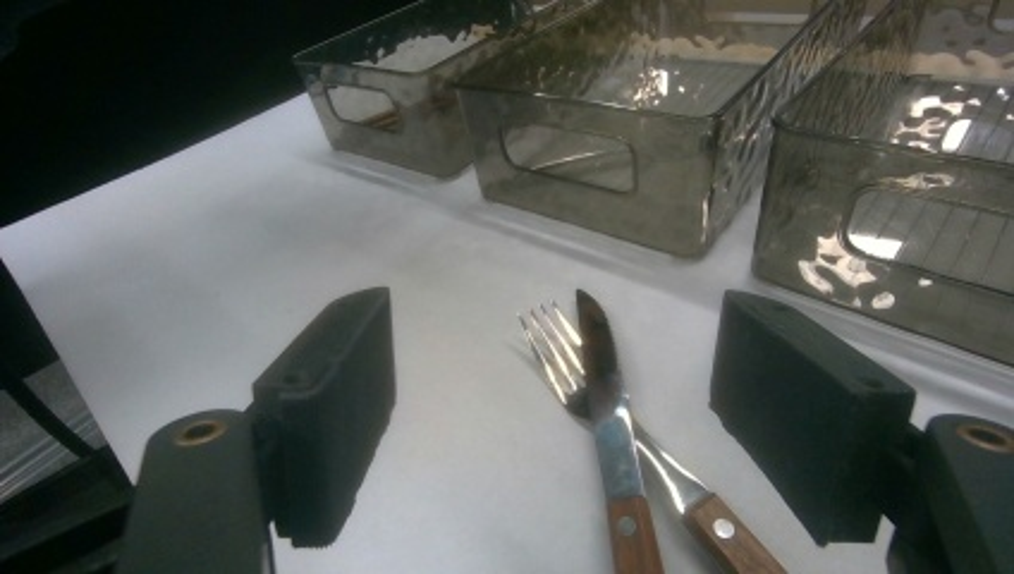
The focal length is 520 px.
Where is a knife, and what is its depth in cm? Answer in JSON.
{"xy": [632, 529], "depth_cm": 15.8}
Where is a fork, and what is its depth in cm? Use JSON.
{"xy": [716, 527], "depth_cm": 15.3}
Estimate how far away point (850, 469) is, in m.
0.071
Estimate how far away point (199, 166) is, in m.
0.464
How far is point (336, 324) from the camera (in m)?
0.081
